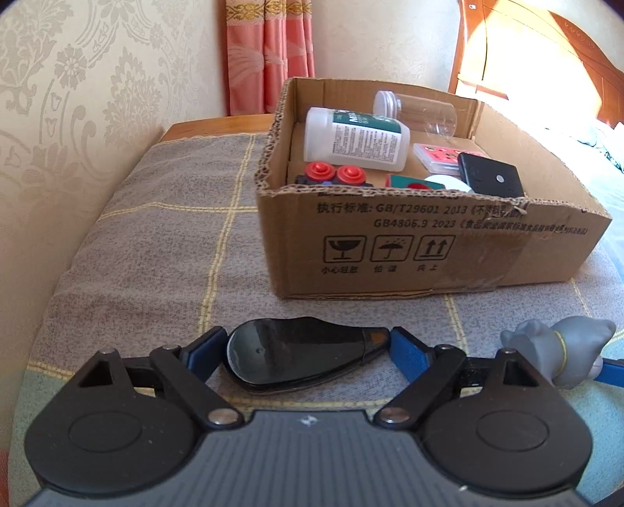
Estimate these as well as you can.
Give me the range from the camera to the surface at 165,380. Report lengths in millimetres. 73 millimetres
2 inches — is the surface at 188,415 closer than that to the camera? nope
